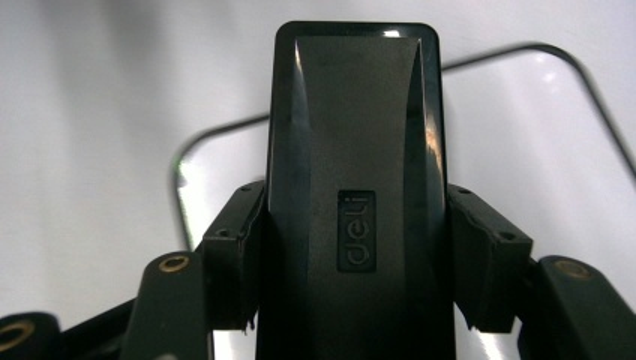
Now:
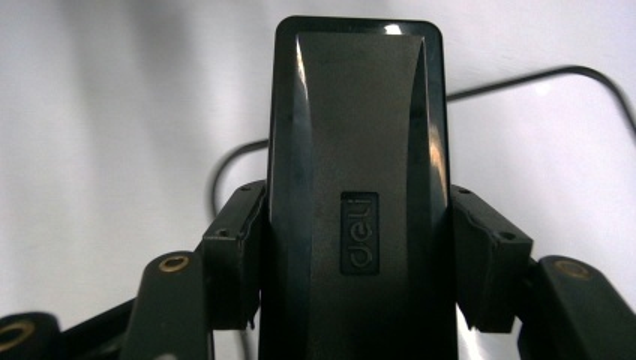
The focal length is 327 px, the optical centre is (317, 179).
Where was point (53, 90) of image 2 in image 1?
[31, 87]
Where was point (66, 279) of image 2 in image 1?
[39, 264]
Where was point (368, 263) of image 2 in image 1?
moved
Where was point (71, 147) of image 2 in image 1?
[47, 139]
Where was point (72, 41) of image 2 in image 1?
[50, 40]
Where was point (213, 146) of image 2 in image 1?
[182, 134]
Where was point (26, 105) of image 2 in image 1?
[5, 101]
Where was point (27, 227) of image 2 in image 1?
[4, 215]
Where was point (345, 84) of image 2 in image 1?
moved
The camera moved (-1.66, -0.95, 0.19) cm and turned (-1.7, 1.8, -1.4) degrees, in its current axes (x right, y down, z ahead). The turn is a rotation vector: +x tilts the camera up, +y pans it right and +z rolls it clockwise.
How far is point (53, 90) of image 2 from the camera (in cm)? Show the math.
Match in image 1: (31, 87)
Lens distortion: small
Corrected for the turn = (31, 87) rotated by (1.7, -1.8, 1.4) degrees = (12, 66)
Disparity in x = 12 − 53 = -41 px
Pixels from centre = 12 − 317 = -305 px
Depth = (focal length × move right − pixels from centre × move ahead) / disparity = (327 × (-1.66) − (-305) × 0.19) / (-41) = (-542.82 − (-57.95)) / (-41) = -484.87 / (-41) = 11.8 cm
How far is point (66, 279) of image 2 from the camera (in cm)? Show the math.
Match in image 1: (39, 264)
Lens distortion: small
Corrected for the turn = (39, 264) rotated by (1.7, -1.8, 1.4) degrees = (21, 249)
Disparity in x = 21 − 66 = -45 px
Pixels from centre = 21 − 317 = -296 px
Depth = (focal length × move right − pixels from centre × move ahead) / disparity = (327 × (-1.66) − (-296) × 0.19) / (-45) = (-542.82 − (-56.24)) / (-45) = -486.58 / (-45) = 10.8 cm
